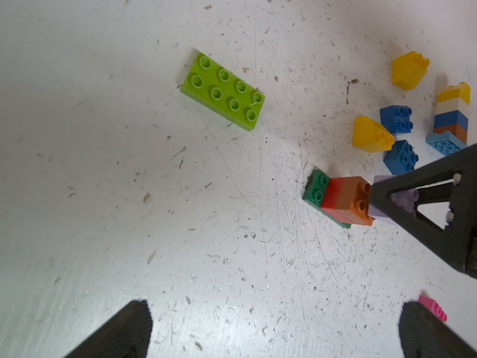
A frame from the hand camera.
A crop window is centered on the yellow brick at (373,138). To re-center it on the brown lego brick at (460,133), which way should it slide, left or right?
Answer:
right
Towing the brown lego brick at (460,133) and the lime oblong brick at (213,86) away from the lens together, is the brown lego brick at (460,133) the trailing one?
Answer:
no
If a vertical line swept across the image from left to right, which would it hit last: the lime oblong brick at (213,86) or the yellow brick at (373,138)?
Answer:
the yellow brick
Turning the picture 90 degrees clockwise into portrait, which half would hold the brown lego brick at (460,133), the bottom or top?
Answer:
bottom
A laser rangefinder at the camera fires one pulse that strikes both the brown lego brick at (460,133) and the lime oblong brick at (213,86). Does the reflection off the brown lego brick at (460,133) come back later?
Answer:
yes
